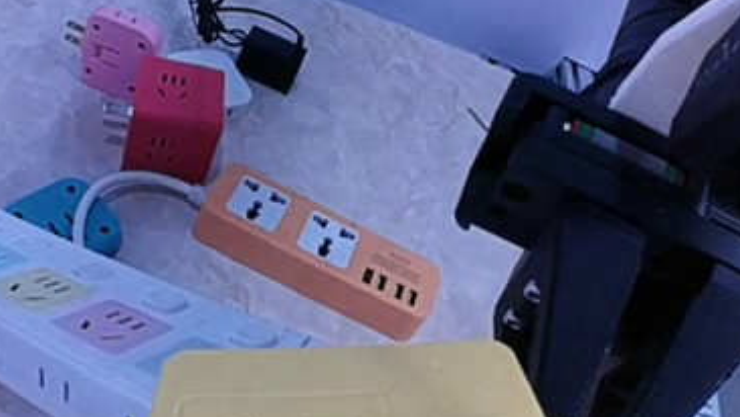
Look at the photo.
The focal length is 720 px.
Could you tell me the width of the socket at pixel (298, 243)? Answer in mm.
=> 55 millimetres.
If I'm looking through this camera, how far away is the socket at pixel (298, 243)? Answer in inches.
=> 17.3 inches.
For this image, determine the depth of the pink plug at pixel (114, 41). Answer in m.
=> 0.475 metres.
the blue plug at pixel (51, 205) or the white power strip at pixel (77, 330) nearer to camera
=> The white power strip.
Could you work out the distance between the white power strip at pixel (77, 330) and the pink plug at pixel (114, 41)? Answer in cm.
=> 27.7 centimetres.
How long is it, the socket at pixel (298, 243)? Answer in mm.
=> 157 millimetres.
